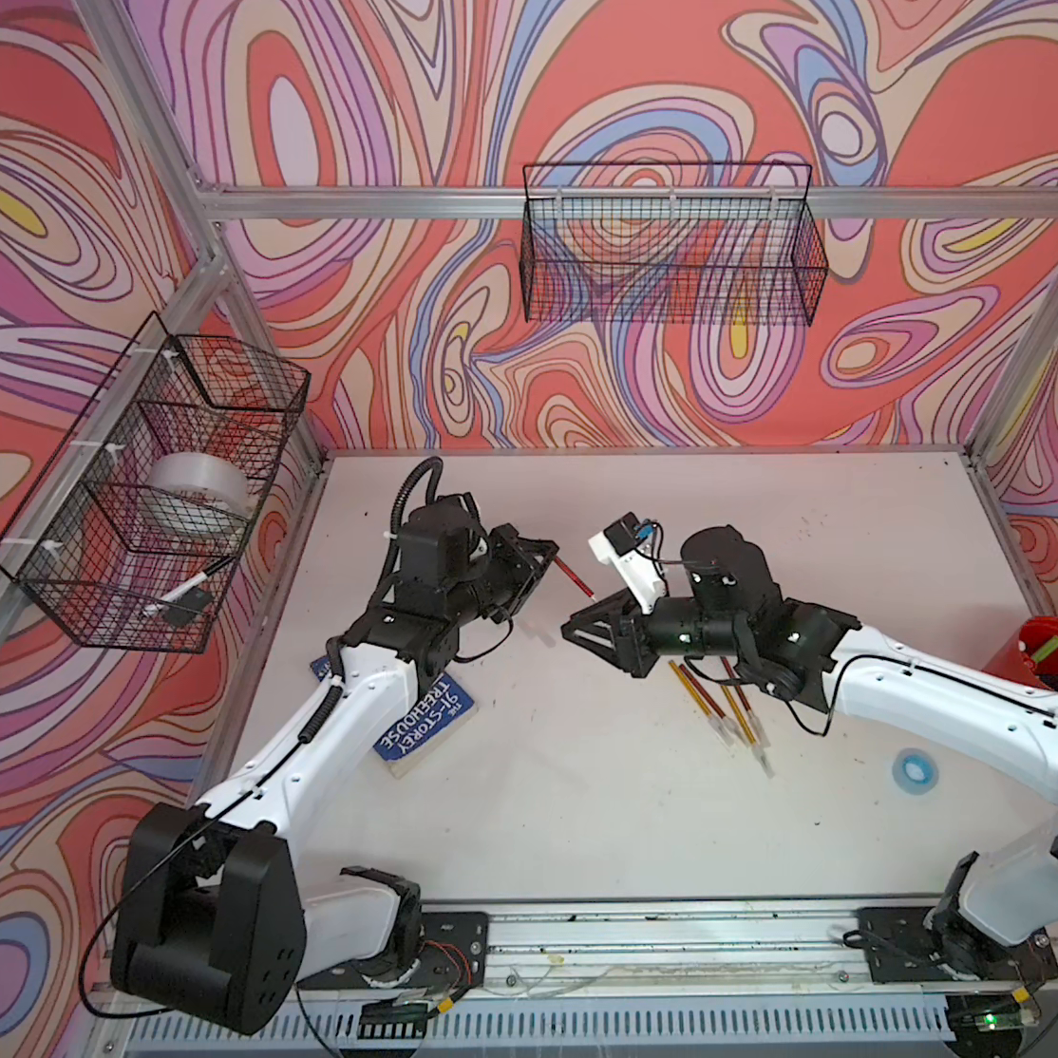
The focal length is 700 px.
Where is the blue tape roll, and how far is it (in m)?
(915, 770), 0.873 m
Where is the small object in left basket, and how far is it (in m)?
(182, 604), 0.732 m
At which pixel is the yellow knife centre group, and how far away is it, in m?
(718, 727), 0.903 m
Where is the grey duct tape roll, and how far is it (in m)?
(200, 496), 0.741 m
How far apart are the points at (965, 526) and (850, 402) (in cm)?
27.7
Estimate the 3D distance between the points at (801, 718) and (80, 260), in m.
0.984
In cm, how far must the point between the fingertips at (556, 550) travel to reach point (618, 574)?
17.7
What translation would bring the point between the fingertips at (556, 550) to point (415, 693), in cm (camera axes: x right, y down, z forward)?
-9.8, 11.0, -23.7
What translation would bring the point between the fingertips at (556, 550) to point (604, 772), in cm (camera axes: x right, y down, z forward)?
5.6, 28.6, 6.3
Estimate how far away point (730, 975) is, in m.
0.740
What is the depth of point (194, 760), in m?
0.924
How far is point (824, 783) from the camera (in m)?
0.863
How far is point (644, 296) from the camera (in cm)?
105.1
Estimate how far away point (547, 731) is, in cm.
90.8
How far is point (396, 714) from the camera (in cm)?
56.7
